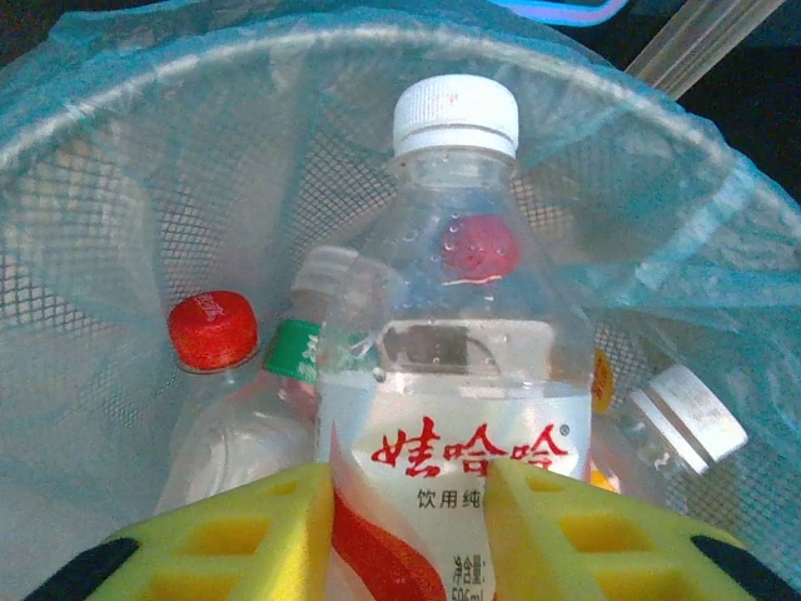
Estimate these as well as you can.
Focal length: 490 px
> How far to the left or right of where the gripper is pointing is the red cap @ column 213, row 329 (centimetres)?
Left: 6.8 centimetres
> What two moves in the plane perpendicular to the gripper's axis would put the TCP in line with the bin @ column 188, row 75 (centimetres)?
Left: 4.9 centimetres, up: 7.0 centimetres
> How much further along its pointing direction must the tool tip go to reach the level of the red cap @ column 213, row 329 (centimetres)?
8.2 centimetres
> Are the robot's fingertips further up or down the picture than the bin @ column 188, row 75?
Down
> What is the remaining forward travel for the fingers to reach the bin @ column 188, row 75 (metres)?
0.050 metres
